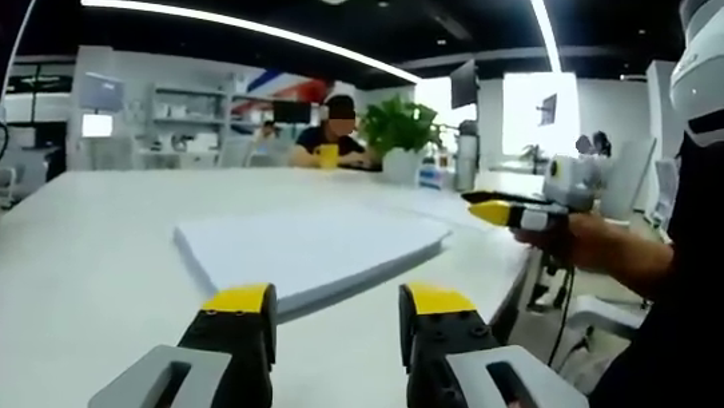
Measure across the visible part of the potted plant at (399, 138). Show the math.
Real span ≈ 24.9 cm
Edge pixels: (362, 117), (423, 152)
Span in the image = √((423 − 362)² + (152 − 117)²) = 70 px
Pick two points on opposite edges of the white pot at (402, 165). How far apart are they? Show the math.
Real span ≈ 13.7 cm
Edge pixels: (382, 164), (419, 169)
Span in the image = √((419 − 382)² + (169 − 164)²) = 37 px
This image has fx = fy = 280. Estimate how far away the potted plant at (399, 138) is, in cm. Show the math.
Depth = focal length × real span ÷ span in the image = 280 × 24.9 ÷ 70 = 99.6 cm
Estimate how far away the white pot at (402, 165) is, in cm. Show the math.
Depth = focal length × real span ÷ span in the image = 280 × 13.7 ÷ 37 = 103.7 cm
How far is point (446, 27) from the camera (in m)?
3.852
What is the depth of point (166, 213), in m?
0.433
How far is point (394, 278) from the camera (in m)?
0.264
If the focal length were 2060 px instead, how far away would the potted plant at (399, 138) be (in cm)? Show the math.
Depth = focal length × real span ÷ span in the image = 2060 × 24.9 ÷ 70 = 732.8 cm
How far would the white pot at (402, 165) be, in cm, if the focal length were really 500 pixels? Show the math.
Depth = focal length × real span ÷ span in the image = 500 × 13.7 ÷ 37 = 185.1 cm
